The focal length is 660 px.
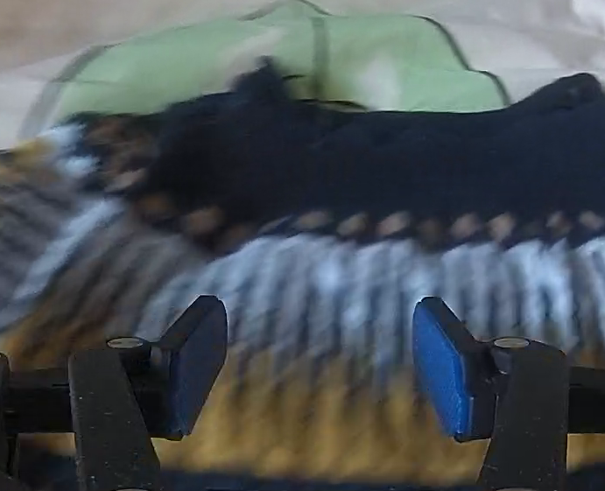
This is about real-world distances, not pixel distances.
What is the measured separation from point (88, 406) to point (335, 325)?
131mm

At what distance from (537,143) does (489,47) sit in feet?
0.271

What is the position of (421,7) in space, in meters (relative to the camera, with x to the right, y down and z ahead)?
(0.067, -0.133, 0.346)

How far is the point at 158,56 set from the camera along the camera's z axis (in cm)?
29.4

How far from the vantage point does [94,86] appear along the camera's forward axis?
0.911 ft

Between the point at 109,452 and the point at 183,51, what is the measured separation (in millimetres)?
256

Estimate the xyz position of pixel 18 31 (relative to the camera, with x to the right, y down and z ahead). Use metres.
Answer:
(-0.155, -0.112, 0.316)

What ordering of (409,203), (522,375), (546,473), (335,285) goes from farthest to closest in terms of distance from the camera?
(409,203)
(335,285)
(522,375)
(546,473)

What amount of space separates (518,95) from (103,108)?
0.672 ft

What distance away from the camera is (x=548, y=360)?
0.094 metres

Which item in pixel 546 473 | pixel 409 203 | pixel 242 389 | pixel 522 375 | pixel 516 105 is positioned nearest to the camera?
pixel 546 473

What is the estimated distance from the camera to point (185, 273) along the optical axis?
219 millimetres

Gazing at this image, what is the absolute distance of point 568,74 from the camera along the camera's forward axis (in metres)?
0.333

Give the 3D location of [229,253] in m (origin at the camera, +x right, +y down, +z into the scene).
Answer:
(-0.025, 0.003, 0.224)

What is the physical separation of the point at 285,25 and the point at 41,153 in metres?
0.137

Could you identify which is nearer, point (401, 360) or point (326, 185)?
point (401, 360)

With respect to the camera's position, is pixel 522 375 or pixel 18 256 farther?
pixel 18 256

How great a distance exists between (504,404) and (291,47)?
0.254 m

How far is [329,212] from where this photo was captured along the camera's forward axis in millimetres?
238

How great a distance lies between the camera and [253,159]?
0.256 metres

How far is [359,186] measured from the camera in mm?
252

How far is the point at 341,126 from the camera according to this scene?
0.289 metres
